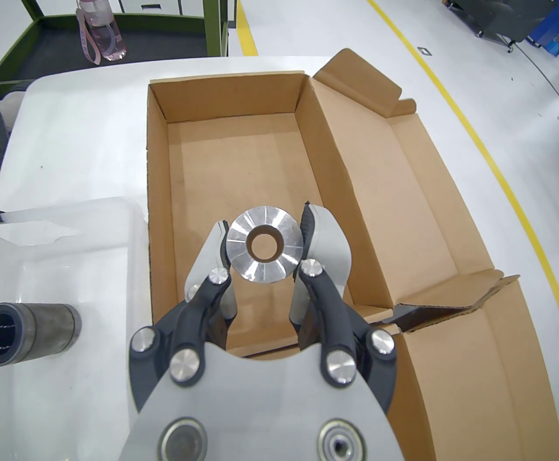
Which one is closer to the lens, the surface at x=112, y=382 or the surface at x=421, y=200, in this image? surface at x=112, y=382
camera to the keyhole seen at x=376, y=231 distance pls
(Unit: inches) Keyhole not found.
